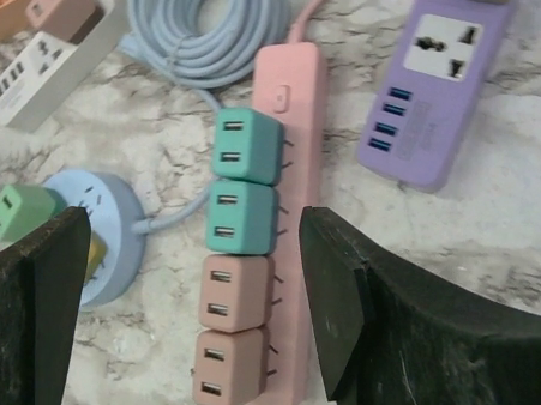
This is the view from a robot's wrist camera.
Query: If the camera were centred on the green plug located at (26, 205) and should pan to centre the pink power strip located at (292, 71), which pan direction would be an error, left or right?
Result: Left
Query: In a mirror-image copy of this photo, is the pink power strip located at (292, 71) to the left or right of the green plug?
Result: Left
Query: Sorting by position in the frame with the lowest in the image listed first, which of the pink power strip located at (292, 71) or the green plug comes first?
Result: The green plug
